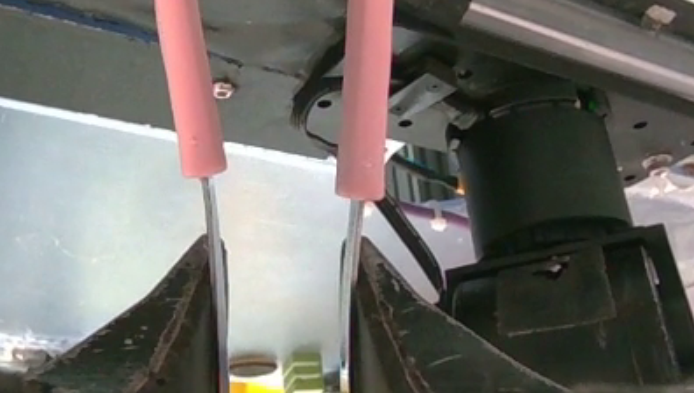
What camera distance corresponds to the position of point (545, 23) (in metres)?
0.292

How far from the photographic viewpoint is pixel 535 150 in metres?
0.300

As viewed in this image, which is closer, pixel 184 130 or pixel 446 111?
pixel 184 130

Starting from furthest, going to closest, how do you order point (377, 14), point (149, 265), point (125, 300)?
point (125, 300)
point (149, 265)
point (377, 14)

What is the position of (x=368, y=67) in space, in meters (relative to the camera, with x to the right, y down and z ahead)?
(0.003, -0.020, 0.114)

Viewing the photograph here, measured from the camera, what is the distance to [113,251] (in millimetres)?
447

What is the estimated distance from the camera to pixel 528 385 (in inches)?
3.09

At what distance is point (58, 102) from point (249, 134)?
0.269ft

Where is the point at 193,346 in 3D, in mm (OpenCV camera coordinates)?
(-19, 19, 94)

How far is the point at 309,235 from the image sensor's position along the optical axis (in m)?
0.456

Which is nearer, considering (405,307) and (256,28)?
(405,307)

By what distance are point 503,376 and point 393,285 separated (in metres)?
0.035

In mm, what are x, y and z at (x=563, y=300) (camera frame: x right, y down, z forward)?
(70, 34, 257)

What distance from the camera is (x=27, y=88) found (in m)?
0.284

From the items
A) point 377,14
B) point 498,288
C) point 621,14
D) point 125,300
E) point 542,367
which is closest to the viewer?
point 377,14

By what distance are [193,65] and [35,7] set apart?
0.160 m

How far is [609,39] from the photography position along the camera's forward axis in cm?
30.9

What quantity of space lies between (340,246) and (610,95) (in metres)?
0.206

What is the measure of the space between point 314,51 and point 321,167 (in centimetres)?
9.8

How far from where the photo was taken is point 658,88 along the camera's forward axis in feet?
1.111

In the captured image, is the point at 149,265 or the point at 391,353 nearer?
the point at 391,353

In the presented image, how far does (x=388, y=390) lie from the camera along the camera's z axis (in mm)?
80

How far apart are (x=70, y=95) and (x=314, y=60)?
9.8 cm
